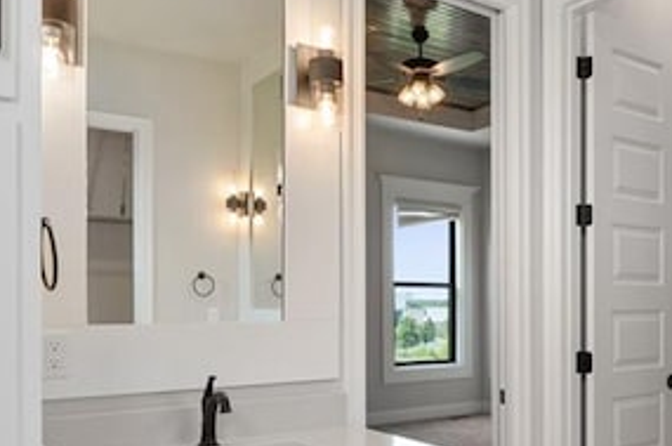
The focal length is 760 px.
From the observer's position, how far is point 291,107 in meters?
2.37

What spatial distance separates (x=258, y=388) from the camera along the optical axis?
222cm

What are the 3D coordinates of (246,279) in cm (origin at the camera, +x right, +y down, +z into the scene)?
(-25, 17, 227)

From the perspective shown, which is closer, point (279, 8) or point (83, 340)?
point (83, 340)

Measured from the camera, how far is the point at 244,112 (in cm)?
234

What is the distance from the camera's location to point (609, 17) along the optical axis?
9.85 ft

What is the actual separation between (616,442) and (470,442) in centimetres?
368

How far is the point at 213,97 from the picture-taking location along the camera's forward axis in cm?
231

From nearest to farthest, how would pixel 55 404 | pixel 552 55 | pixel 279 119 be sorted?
pixel 55 404
pixel 279 119
pixel 552 55

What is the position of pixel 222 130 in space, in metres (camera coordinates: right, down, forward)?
(-0.31, -0.26, 2.32)

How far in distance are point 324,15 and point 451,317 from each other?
5.77 meters

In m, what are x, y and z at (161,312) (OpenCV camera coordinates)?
(-0.46, 0.25, 2.14)

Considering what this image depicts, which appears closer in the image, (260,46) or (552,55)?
(260,46)

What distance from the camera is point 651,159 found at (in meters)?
3.10

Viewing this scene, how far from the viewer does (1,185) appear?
132 cm

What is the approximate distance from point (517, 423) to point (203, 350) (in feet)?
4.11

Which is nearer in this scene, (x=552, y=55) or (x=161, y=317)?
(x=161, y=317)

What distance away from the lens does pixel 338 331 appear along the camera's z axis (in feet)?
7.76

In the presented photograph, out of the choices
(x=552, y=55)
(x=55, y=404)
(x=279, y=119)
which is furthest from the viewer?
(x=552, y=55)

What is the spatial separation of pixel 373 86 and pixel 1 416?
5241 mm

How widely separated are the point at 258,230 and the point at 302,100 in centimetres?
41

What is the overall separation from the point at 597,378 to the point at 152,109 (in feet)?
6.05

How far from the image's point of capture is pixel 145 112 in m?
2.22
